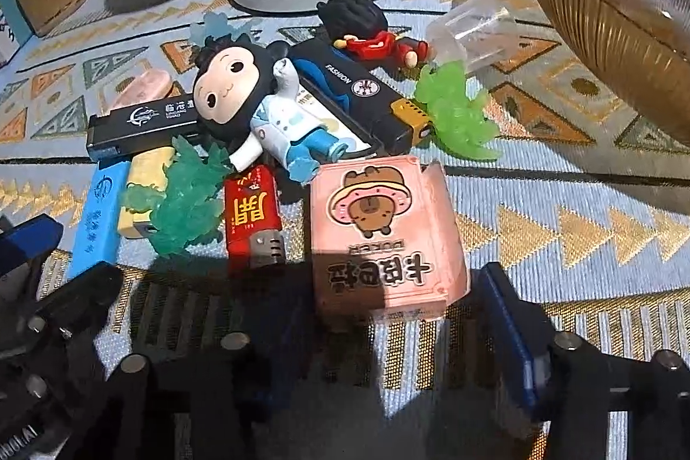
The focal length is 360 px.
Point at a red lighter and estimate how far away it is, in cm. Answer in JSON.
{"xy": [252, 216], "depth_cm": 12.8}
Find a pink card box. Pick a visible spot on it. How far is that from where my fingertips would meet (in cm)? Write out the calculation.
Where the fingertips would meet: pixel (398, 277), depth ≈ 12.9 cm
Pink card box: pixel (385, 237), depth ≈ 11.3 cm
Forward = object depth - fingertip depth = 11.3 - 12.9 = -1.6 cm
Right of the fingertips ≈ -0.4 cm
Down from the fingertips ≈ -1.8 cm
Total distance = √(forward² + right² + down²) = √((-1.6)² + (-0.4)² + (-1.8)²) = 2.4 cm
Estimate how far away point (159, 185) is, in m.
0.136
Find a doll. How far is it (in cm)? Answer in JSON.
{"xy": [239, 96], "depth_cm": 12.0}
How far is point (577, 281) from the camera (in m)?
0.124
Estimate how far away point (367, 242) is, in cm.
11.2
